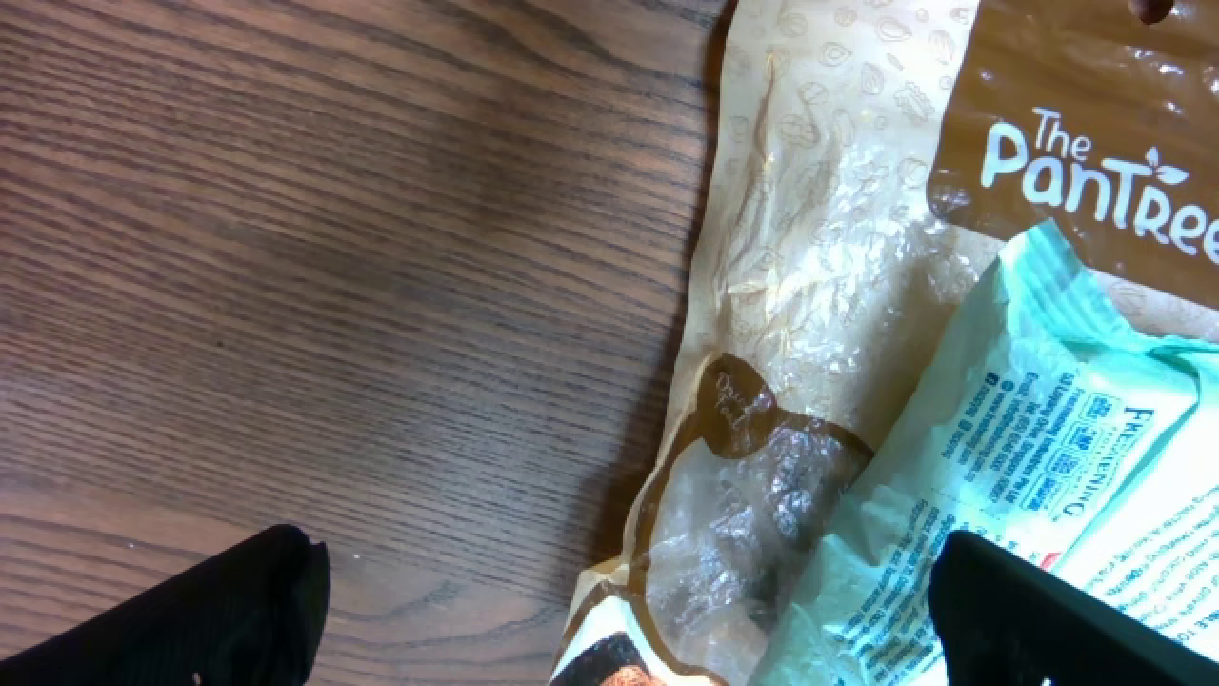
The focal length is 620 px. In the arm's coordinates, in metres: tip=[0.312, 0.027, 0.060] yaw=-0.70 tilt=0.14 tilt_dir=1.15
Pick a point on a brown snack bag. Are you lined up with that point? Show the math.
Brown snack bag: at (938, 122)
Where the gripper would land: (618, 390)
Error right in the picture: about 0.060 m
Error up in the picture: about 0.066 m
Picture right, in the arm's axes = (cos(yaw), sin(yaw)) = (cos(-0.70), sin(-0.70)) = (0.765, -0.644)
Picture up, in the arm's axes = (-sin(yaw), cos(yaw)) = (0.644, 0.765)
Move = error right * picture right + error up * picture up = 0.060 * (0.765, -0.644) + 0.066 * (0.644, 0.765) = (0.088, 0.012) m
Goal = tip + move = (0.312, 0.027) + (0.088, 0.012) = (0.400, 0.039) m
Length of the move = sqrt(0.088^2 + 0.012^2) = 0.089 m
Lined up (within 0.02 m)? 0.089 >= 0.02, so no
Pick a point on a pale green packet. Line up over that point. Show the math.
Pale green packet: at (1056, 401)
Where the gripper would land: (618, 390)
Error right in the picture: about 0.067 m
Error up in the picture: about 0.025 m
Picture right, in the arm's axes = (cos(yaw), sin(yaw)) = (cos(-0.70), sin(-0.70)) = (0.765, -0.644)
Picture up, in the arm's axes = (-sin(yaw), cos(yaw)) = (0.644, 0.765)
Move = error right * picture right + error up * picture up = 0.067 * (0.765, -0.644) + 0.025 * (0.644, 0.765) = (0.067, -0.024) m
Goal = tip + move = (0.312, 0.027) + (0.067, -0.024) = (0.379, 0.003) m
Length of the move = sqrt(0.067^2 + (-0.024)^2) = 0.071 m
Lined up before moving (within 0.02 m)? 0.071 >= 0.02, so no
